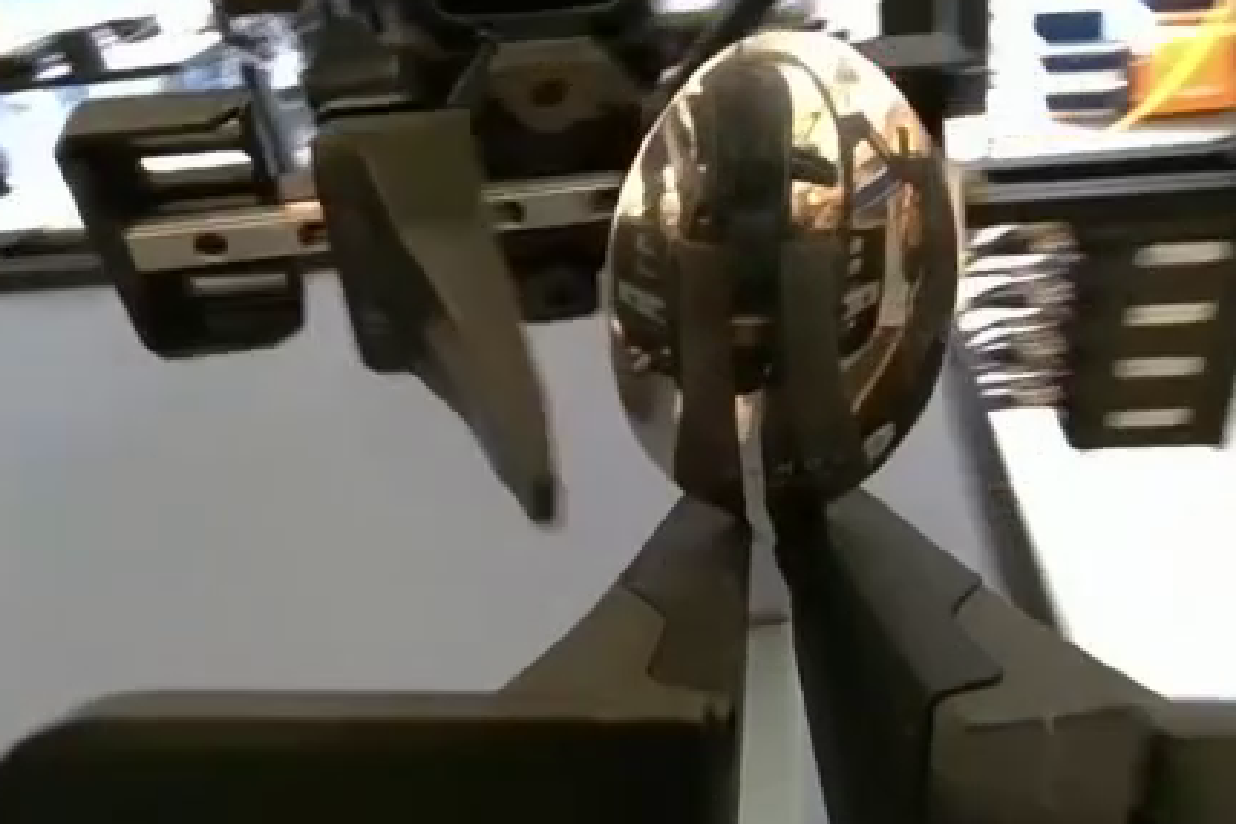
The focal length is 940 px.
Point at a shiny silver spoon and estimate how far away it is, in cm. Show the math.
Position in the image: (785, 243)
Edges: (766, 508), (796, 33)
Size in pixels = √((796 − 766)² + (508 − 33)²) = 476 px
Physical size ≈ 4.8 cm
Distance from the camera = focal length × physical size / size in pixels = 940 × 4.8 / 476 = 9.5 cm
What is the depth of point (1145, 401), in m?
0.674
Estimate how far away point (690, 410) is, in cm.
9.3
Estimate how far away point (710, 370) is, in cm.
9.1
